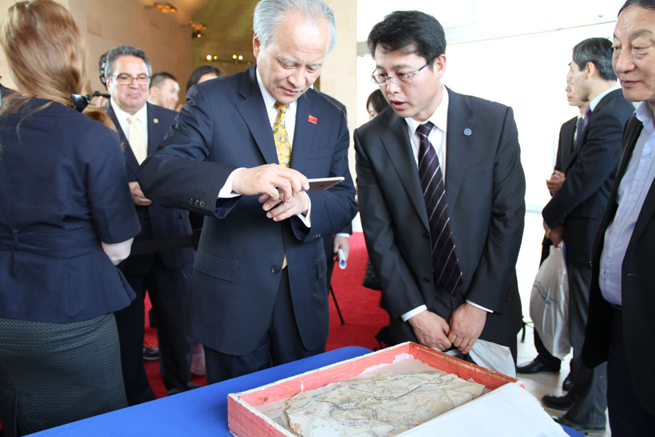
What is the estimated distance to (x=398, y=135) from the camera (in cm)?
183

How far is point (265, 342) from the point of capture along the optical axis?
1759mm

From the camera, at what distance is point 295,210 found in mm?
1534

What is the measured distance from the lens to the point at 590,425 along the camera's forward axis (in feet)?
8.56

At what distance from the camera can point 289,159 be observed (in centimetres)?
175

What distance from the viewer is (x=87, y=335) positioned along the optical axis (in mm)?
1615

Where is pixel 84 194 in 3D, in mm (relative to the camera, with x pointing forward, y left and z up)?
(1640, 761, 76)

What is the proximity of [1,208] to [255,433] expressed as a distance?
1103mm

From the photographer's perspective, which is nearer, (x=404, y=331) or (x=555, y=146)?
(x=404, y=331)

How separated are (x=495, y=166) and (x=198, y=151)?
0.98 m

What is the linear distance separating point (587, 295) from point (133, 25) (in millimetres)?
8195

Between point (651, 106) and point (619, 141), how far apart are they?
126 cm

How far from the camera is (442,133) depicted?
1826 millimetres

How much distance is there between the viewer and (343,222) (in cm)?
181

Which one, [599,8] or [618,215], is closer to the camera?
[618,215]

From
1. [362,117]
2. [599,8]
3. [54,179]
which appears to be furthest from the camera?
[362,117]

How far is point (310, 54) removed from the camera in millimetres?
1589

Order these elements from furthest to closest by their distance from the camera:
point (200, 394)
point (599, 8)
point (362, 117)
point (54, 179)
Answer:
1. point (362, 117)
2. point (599, 8)
3. point (54, 179)
4. point (200, 394)

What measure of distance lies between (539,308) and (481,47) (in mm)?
5236

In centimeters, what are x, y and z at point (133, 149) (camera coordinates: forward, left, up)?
(290, 107, 38)

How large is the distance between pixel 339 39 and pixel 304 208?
7157 mm

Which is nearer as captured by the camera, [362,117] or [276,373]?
[276,373]

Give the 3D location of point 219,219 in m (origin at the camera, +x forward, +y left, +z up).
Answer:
(1.70, 0.35, 0.00)
